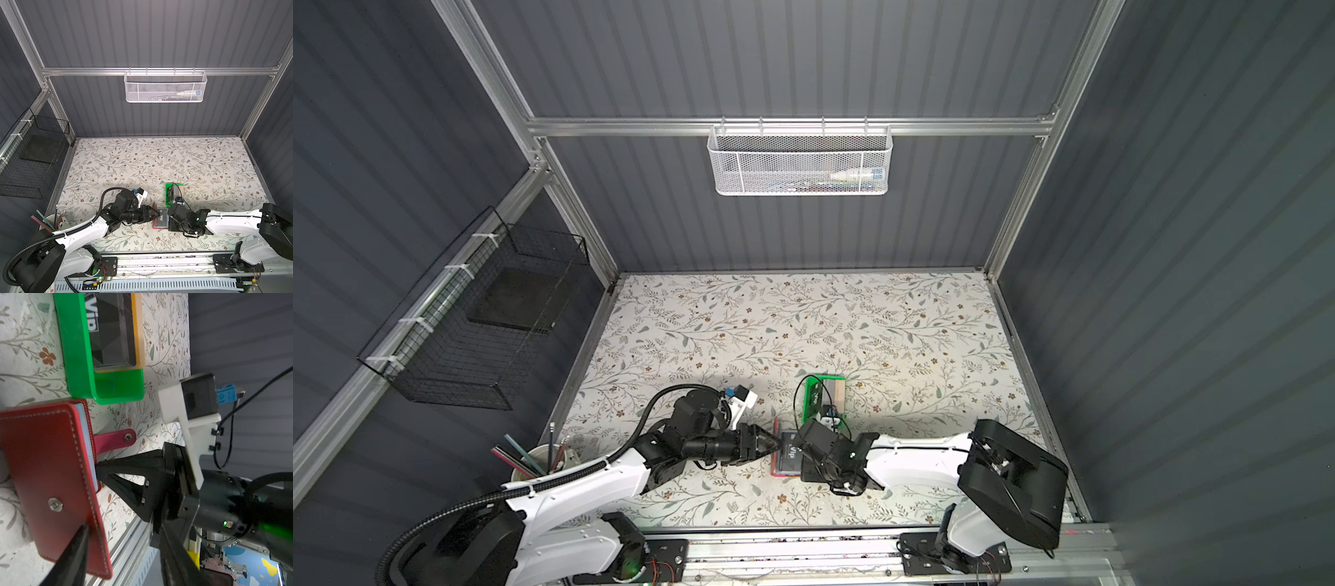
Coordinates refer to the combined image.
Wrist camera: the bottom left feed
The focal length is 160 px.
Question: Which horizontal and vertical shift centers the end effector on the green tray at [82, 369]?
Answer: left 3.2 centimeters, then up 7.6 centimeters

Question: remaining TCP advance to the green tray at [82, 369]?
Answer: around 8.4 centimeters

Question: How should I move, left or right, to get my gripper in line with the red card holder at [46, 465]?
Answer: left

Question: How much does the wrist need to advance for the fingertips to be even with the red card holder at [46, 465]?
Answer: around 1.9 centimeters

